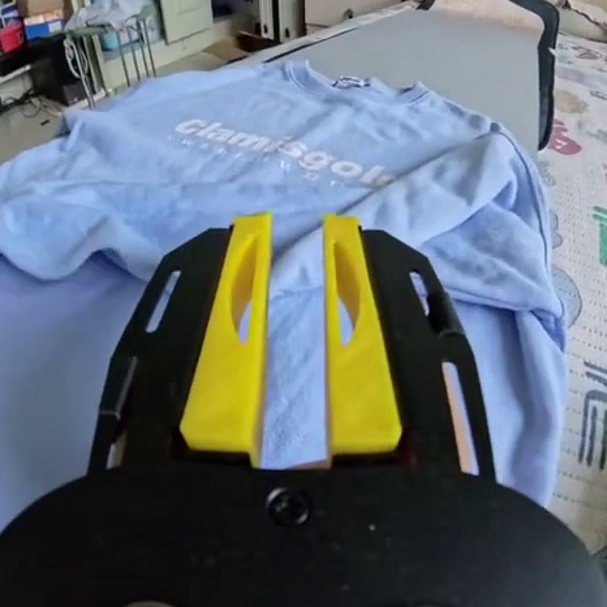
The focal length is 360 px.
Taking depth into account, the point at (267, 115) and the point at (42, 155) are 31.6 cm apart.
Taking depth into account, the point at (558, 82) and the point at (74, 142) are 97.5 cm apart.
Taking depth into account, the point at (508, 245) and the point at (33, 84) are 287.4 cm apart.
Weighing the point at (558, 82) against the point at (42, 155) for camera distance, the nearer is the point at (42, 155).
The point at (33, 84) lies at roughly 177.0 cm from the camera.
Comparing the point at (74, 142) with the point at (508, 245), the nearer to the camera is the point at (508, 245).
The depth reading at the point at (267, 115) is 43.3 cm.
